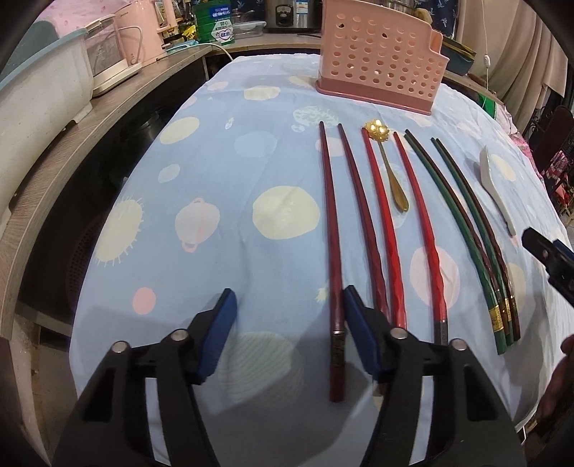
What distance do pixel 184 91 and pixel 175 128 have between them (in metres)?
0.451

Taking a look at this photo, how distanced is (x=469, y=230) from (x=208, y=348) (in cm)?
19.9

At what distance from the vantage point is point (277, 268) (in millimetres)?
130

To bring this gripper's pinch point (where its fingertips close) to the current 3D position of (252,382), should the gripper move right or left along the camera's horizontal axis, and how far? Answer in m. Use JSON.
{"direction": "left", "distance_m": 0.018}

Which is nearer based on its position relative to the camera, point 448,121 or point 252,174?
point 252,174

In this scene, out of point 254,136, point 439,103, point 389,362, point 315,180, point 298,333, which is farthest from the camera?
point 439,103

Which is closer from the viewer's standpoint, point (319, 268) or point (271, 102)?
point (319, 268)

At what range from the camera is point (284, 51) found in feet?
1.595

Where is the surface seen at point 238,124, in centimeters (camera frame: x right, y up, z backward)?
(-5.3, 11.7, -21.3)

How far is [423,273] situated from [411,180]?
0.086m

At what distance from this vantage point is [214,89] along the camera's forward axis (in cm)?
27.1

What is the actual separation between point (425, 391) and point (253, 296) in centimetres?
12.2

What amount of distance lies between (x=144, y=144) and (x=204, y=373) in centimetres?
57.2

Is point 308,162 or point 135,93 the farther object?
point 135,93

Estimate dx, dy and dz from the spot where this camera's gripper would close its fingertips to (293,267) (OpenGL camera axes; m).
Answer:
(0.004, 0.014, 0.000)

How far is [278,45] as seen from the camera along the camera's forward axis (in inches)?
18.45

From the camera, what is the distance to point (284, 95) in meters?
0.247

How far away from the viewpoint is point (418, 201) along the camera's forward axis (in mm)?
156

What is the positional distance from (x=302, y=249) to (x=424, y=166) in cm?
15.4

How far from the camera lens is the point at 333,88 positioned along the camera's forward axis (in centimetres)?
24.9

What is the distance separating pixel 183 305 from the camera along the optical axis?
117mm

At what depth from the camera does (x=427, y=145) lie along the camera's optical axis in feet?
0.663

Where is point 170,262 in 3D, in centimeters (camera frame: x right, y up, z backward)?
(-7.8, -2.0, -13.2)

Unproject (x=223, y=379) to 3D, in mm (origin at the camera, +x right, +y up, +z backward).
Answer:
(-35, -79, -96)

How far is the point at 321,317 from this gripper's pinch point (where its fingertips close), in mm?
27

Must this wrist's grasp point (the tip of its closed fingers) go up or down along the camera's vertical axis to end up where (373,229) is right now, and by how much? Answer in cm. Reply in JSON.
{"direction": "up", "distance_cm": 3.7}

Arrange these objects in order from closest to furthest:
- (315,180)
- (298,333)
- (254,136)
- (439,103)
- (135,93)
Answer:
(298,333) → (315,180) → (254,136) → (135,93) → (439,103)
